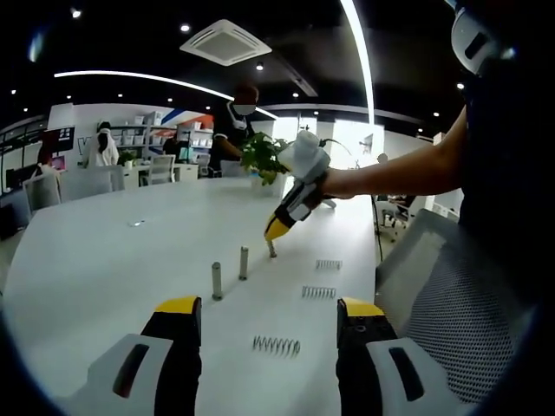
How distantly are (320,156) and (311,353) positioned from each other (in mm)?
276

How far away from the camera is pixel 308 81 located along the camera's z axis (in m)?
3.384

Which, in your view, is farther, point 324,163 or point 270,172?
point 270,172

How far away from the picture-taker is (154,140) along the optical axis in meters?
3.856

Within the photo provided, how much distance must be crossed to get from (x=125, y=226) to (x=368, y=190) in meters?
0.595

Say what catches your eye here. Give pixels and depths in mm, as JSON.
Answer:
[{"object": "table", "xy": [173, 234], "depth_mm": 404}]

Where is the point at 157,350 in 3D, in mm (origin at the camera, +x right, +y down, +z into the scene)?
(-47, 54, 47)

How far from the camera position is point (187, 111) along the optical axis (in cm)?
417.0

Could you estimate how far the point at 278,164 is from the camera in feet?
2.788

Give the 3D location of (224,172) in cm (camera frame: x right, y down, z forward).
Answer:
(-44.7, -37.7, 155.0)

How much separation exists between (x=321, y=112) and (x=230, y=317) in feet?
18.771

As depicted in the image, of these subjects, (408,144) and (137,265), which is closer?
(137,265)

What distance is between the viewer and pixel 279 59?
8.487 ft

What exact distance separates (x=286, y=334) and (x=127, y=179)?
2962mm

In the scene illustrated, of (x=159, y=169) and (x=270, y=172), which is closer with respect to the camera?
(x=270, y=172)

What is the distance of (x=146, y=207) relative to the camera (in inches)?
22.71

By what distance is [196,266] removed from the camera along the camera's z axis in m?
0.299

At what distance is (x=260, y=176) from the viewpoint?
2.888ft
